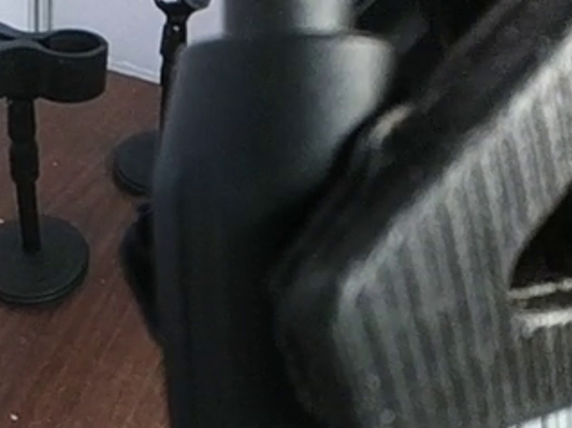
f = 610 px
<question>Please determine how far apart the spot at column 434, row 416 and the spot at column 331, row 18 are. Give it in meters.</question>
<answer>0.034m</answer>
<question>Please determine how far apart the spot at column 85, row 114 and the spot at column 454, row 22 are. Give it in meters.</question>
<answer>0.706m</answer>
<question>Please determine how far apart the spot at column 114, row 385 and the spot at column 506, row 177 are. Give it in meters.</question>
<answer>0.482m</answer>
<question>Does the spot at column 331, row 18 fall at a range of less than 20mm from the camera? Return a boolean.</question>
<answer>false</answer>
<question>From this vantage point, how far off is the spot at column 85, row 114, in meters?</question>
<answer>0.737m</answer>
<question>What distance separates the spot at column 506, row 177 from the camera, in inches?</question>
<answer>1.6in</answer>
